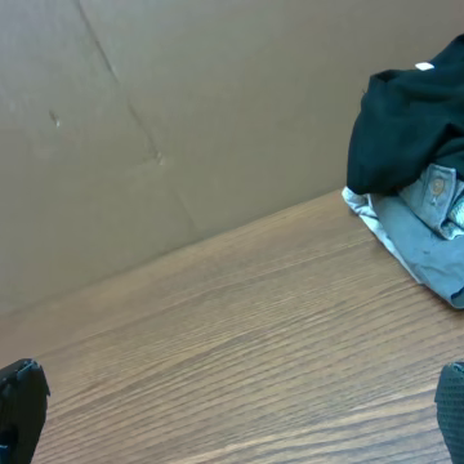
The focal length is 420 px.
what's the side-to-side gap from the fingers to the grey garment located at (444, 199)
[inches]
right: 6.6 inches
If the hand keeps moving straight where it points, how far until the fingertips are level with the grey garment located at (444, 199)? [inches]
10.1 inches
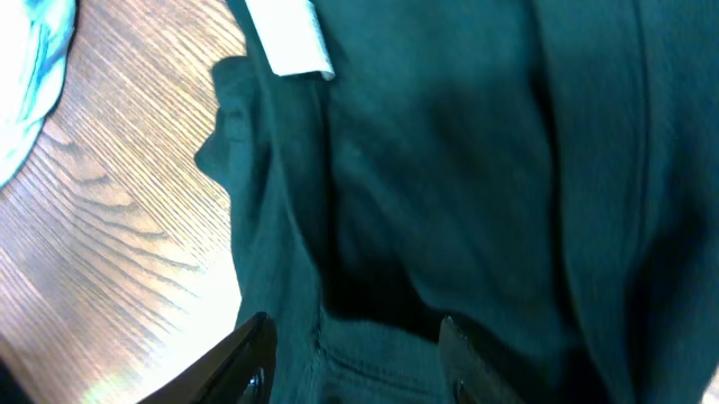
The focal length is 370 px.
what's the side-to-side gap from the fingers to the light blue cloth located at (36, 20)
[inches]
left: 8.0 inches
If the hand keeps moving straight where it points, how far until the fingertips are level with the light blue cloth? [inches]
7.2 inches
